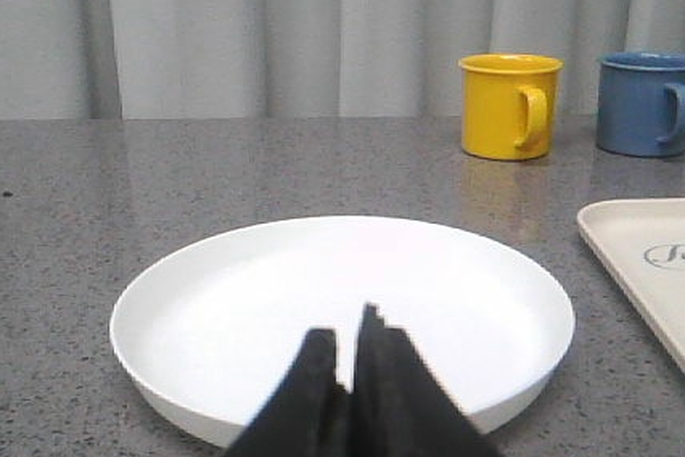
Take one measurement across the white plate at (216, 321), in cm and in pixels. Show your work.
Physical size ≈ 17.9 cm
Edges: (110, 340), (574, 315)
Size in the image = √((574 − 110)² + (340 − 315)²) = 465 px
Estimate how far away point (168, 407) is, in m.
0.263
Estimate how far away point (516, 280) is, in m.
0.360
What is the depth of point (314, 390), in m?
0.100
